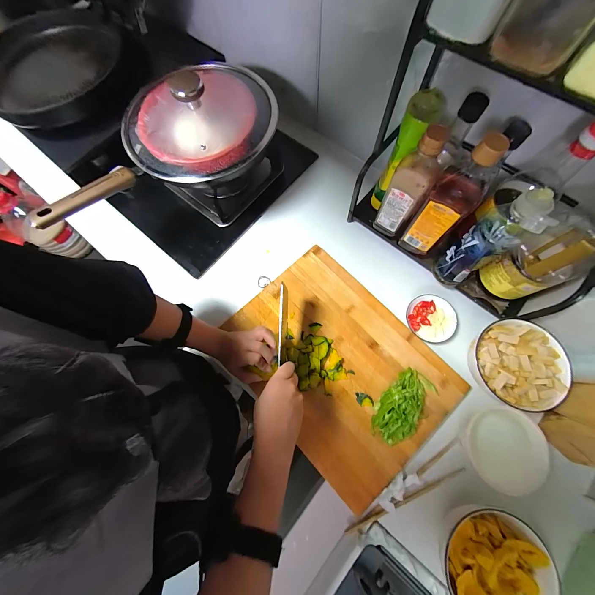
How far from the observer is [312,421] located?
48.1 centimetres

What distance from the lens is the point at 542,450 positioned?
0.370 metres

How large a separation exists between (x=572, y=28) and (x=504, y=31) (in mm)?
53

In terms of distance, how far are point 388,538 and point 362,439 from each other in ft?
0.520

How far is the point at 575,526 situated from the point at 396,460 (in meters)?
0.325

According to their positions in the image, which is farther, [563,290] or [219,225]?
[219,225]

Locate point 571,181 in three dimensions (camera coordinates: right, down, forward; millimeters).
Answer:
(427, -180, 397)

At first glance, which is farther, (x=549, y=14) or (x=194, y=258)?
(x=194, y=258)

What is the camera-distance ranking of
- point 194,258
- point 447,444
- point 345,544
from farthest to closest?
point 194,258 → point 447,444 → point 345,544

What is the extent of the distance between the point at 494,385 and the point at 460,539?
23.3 centimetres

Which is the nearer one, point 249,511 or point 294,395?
point 249,511

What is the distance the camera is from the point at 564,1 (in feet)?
0.718

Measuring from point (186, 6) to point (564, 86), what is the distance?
92.1 centimetres

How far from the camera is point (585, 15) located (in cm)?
21.8

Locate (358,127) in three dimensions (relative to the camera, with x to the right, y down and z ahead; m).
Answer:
(0.143, -0.401, 0.603)

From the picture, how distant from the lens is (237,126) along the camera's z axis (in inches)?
19.16

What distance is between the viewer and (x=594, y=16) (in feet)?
0.710

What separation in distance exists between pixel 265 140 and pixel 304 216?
0.212 metres

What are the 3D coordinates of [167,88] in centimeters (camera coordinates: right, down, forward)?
(-26.5, -42.6, 51.9)

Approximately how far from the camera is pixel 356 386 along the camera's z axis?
0.485 meters

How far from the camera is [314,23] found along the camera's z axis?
24.04 inches

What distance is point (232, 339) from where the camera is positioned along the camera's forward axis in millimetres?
461

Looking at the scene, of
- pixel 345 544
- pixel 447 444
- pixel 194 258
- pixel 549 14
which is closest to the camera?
pixel 549 14
